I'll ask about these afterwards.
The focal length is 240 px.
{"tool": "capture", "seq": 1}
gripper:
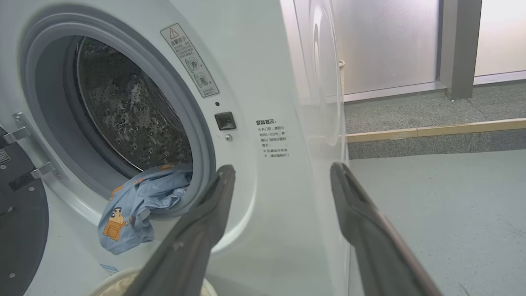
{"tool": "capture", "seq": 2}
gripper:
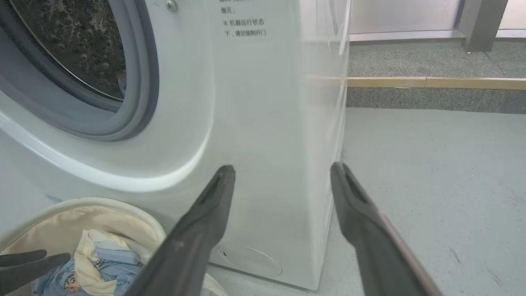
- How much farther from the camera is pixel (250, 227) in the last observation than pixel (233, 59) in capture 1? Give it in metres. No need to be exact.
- 0.09m
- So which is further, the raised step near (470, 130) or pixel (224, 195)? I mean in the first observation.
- the raised step near (470, 130)
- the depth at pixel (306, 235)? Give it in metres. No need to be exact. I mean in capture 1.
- 0.34m
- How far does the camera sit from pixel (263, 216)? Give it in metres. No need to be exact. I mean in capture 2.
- 0.30m
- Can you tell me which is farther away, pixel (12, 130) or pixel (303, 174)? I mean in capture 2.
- pixel (12, 130)
